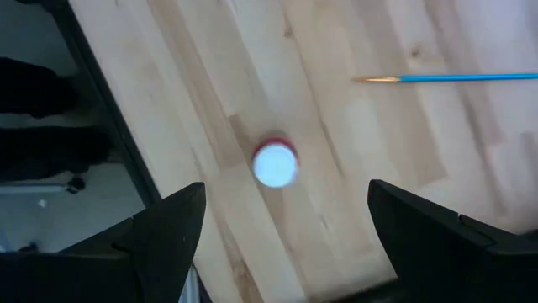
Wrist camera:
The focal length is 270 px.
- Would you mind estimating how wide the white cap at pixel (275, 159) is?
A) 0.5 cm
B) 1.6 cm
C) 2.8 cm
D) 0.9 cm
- C) 2.8 cm
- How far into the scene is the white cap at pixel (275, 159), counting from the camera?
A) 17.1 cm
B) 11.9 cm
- A) 17.1 cm
